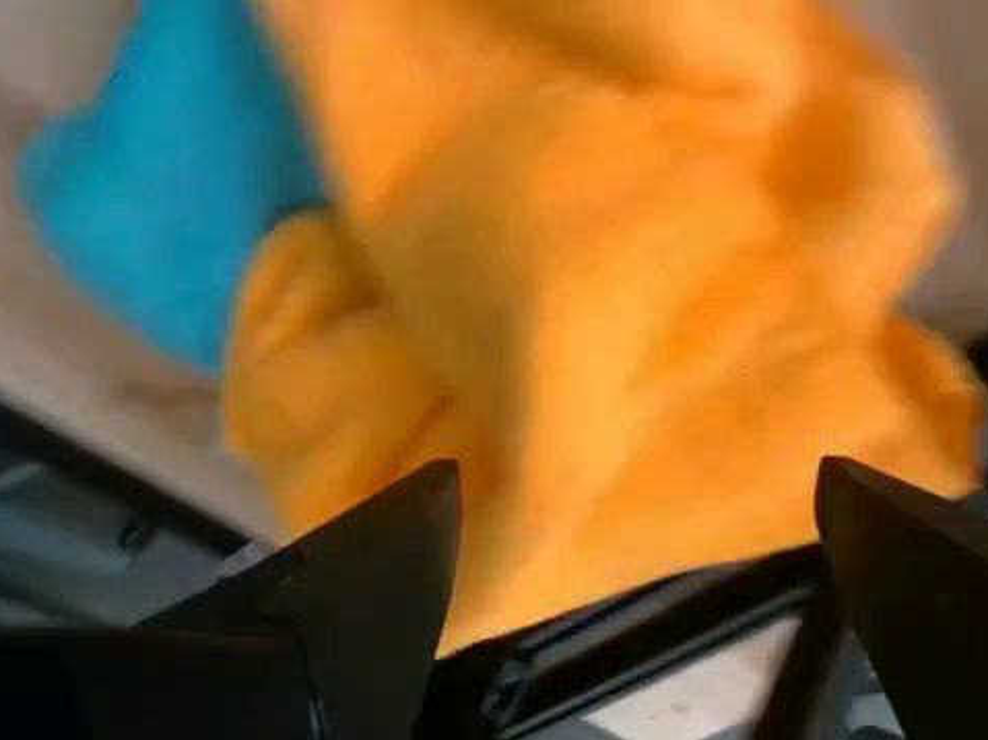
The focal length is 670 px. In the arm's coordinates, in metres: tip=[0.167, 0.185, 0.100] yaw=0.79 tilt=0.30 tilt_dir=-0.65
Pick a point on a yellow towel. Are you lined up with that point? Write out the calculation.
Yellow towel: at (574, 310)
Spot straight below the gripper: (620, 316)
Gap right in the picture ≈ -0.011 m
Gap up in the picture ≈ 0.004 m
Picture right, in the arm's axes = (cos(yaw), sin(yaw)) = (cos(0.79), sin(0.79)) = (0.704, 0.710)
Picture up, in the arm's axes = (-sin(yaw), cos(yaw)) = (-0.710, 0.704)
Move = gap right × picture right + gap up × picture up = -0.011 × (0.704, 0.710) + 0.004 × (-0.710, 0.704) = (-0.011, -0.005) m
Goal = tip + move = (0.167, 0.185) + (-0.011, -0.005) = (0.156, 0.180) m
Distance to move = √((-0.011)² + (-0.005)²) = 0.012 m
Lined up (within 0.02 m)? 0.012 < 0.02, so yes
